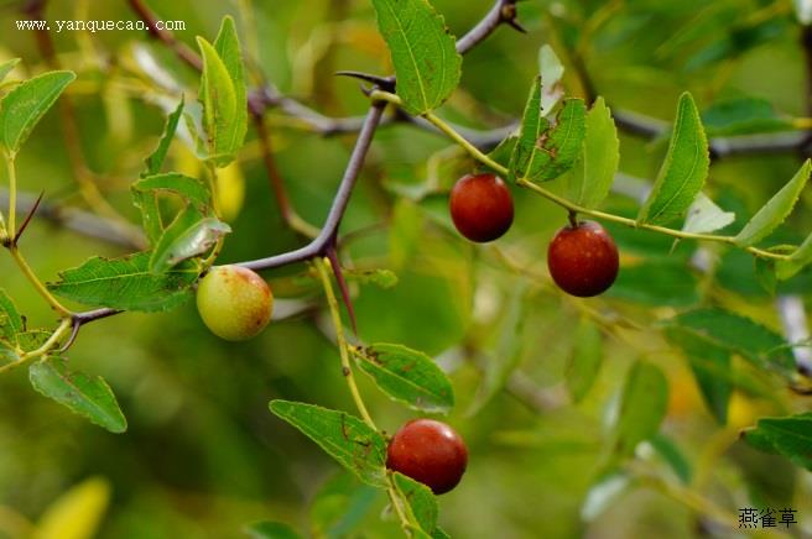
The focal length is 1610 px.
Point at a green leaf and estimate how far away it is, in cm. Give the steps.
Pixel: (125, 283)
Edge pixels: (50, 283), (191, 286)
Size in the image = √((191 − 50)² + (286 − 283)²) = 141 px
Physical size ≈ 2.7 cm
Distance from the camera = focal length × physical size ÷ size in the image = 1610 × 2.7 ÷ 141 = 30.8 cm
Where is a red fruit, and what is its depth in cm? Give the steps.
Pixel: (428, 454)
Edge pixels: (393, 438), (464, 470)
Size in the image = √((464 − 393)² + (470 − 438)²) = 78 px
Physical size ≈ 1.5 cm
Distance from the camera = focal length × physical size ÷ size in the image = 1610 × 1.5 ÷ 78 = 31.0 cm
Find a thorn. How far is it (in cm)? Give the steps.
Pixel: (342, 286)
Edge pixels: (329, 246), (357, 336)
Size in the image = √((357 − 329)² + (336 − 246)²) = 94 px
Physical size ≈ 1.9 cm
Distance from the camera = focal length × physical size ÷ size in the image = 1610 × 1.9 ÷ 94 = 32.5 cm
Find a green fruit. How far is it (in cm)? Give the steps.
Pixel: (234, 302)
Edge pixels: (203, 277), (264, 326)
Size in the image = √((264 − 203)² + (326 − 277)²) = 78 px
Physical size ≈ 1.5 cm
Distance from the camera = focal length × physical size ÷ size in the image = 1610 × 1.5 ÷ 78 = 31.0 cm
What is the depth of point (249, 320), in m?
0.305
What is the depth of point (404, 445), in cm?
31.2
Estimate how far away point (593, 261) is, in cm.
31.6
